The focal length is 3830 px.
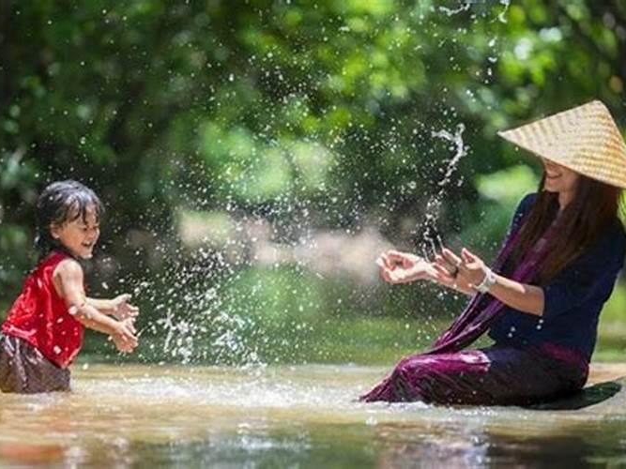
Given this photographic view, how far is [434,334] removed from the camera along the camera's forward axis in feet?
96.6

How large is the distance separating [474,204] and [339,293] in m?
16.0

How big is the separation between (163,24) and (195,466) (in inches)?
1089

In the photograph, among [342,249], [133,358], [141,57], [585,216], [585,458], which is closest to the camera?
[585,458]

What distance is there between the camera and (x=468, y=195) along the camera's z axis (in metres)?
59.5

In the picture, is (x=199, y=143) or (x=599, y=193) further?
(x=199, y=143)

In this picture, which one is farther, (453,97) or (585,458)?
(453,97)

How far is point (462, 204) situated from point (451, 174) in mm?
646

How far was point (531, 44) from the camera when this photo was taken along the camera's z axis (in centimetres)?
4707

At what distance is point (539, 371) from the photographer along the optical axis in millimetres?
16135

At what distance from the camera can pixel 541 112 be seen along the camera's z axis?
172ft

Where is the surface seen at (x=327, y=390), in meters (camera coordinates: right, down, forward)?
(0.07, 0.75, 18.44)

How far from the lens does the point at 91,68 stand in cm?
3994

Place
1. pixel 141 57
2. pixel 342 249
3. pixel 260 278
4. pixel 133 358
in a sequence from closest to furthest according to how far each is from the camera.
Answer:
pixel 133 358, pixel 141 57, pixel 260 278, pixel 342 249

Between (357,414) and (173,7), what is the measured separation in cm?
2480

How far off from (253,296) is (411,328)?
9449 mm

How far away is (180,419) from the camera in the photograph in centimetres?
1531

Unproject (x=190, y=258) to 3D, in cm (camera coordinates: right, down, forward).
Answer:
(-164, 32, 5104)

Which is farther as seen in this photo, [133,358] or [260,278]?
[260,278]

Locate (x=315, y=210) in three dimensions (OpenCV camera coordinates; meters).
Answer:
(0.04, -0.35, 56.03)

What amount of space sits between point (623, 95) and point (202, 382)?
30037 mm

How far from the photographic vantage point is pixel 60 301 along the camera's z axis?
17424 millimetres

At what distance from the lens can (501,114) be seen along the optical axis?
51676 mm
